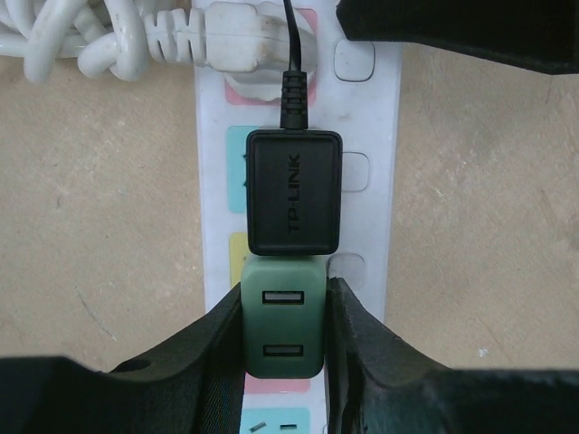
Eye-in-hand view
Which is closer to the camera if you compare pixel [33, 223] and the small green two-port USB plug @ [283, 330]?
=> the small green two-port USB plug @ [283, 330]
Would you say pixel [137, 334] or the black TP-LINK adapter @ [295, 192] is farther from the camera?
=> pixel [137, 334]
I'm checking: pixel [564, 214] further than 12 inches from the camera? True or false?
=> false
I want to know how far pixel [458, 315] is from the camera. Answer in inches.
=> around 7.9 inches
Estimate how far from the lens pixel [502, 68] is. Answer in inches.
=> around 6.8 inches
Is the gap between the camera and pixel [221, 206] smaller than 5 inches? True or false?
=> false
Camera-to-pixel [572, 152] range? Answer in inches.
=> around 7.1 inches
